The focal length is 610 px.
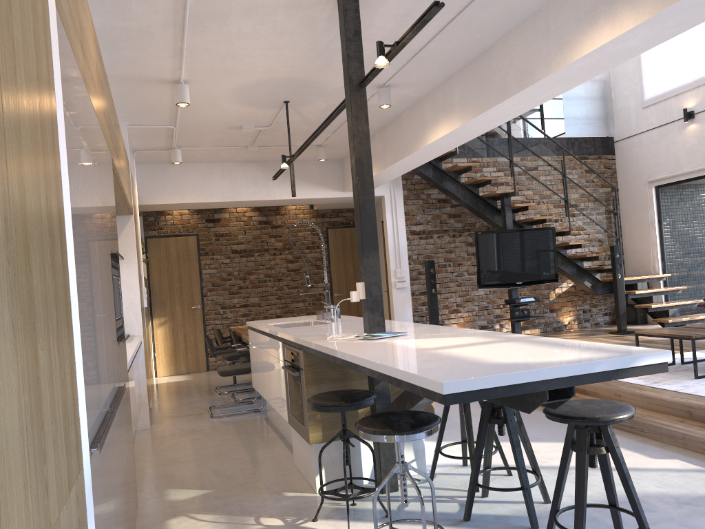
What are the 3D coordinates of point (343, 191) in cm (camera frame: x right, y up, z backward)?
(-13, 113, -831)

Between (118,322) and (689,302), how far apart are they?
25.5ft

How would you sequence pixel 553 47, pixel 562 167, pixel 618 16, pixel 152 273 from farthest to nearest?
pixel 152 273
pixel 562 167
pixel 553 47
pixel 618 16

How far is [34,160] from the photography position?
114 centimetres

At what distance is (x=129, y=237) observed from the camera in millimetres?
5676

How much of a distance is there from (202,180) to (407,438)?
6100 millimetres

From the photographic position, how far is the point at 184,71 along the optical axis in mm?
4538

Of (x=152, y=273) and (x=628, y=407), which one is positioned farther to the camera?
(x=152, y=273)

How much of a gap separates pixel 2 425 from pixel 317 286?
919cm

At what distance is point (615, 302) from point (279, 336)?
5.83m

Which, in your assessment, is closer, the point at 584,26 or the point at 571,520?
the point at 571,520

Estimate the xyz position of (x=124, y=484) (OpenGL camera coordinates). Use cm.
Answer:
(-95, -88, -255)

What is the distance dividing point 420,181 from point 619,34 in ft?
17.6

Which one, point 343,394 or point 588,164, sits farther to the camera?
point 588,164

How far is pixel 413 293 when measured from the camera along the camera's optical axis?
28.1ft

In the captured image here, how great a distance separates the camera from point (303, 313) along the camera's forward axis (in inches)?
389

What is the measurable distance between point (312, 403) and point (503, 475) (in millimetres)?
1341

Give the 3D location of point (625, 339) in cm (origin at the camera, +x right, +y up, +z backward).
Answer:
(341, -83, -764)

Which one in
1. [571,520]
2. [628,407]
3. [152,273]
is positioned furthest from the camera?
[152,273]

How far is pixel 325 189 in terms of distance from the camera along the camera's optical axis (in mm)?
8241

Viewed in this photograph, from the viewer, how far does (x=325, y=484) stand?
10.5ft

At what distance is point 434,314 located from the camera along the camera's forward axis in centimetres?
821

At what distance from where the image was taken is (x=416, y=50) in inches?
177
